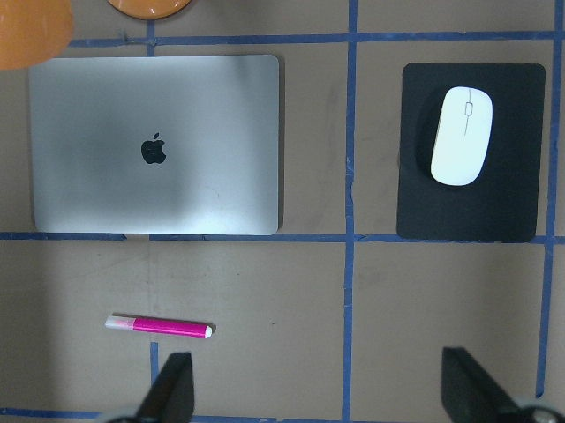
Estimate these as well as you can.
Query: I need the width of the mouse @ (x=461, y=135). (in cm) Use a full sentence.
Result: A gripper closing on the mouse @ (x=461, y=135) needs an opening of about 5.8 cm.
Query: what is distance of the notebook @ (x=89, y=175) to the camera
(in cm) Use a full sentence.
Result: The notebook @ (x=89, y=175) is at a depth of 50.2 cm.
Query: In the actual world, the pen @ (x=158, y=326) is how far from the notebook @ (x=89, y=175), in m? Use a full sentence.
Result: The actual distance between the pen @ (x=158, y=326) and the notebook @ (x=89, y=175) is close to 0.206 m.
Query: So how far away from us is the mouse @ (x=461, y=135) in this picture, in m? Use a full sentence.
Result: The z-distance from the camera to the mouse @ (x=461, y=135) is 0.459 m.
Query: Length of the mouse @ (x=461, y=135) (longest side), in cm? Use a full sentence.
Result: The length of the mouse @ (x=461, y=135) is about 11.1 cm.
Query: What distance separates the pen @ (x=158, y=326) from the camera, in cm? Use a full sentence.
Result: Seen from the camera, the pen @ (x=158, y=326) lies at a depth of 51.2 cm.
